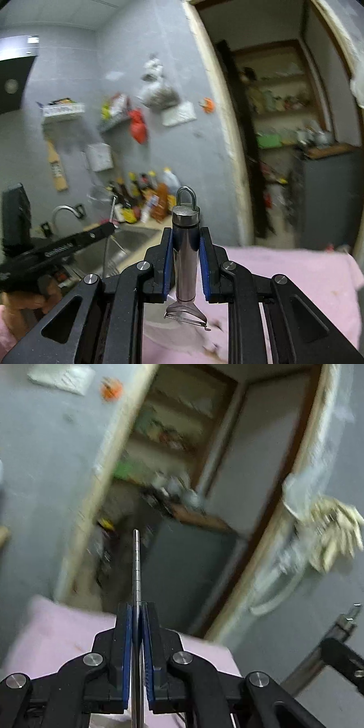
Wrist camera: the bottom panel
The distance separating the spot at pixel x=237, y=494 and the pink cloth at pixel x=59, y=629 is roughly 141 cm.
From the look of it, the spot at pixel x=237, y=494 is 158 cm from the camera.
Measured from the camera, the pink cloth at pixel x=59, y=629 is 39 cm away.
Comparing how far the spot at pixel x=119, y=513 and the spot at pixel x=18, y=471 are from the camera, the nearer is the spot at pixel x=18, y=471.
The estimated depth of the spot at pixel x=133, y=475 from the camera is 191 cm.
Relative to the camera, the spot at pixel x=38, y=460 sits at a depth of 59 cm.
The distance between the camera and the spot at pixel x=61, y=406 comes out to 55 cm.
